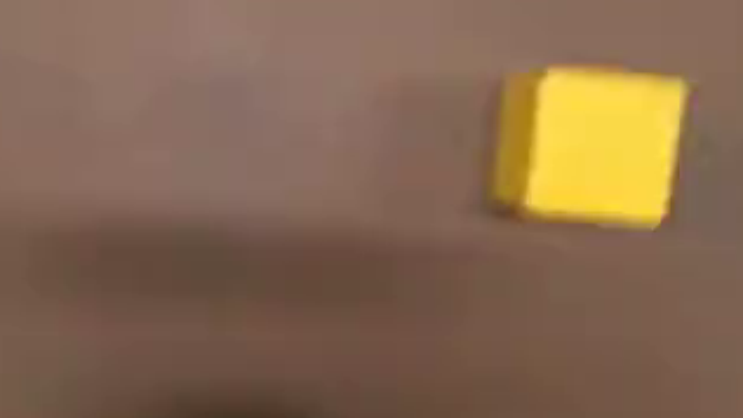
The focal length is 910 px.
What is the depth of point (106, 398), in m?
0.37
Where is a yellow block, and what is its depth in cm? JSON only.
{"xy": [588, 137], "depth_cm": 30.8}
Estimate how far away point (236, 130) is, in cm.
35.2
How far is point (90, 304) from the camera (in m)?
0.36
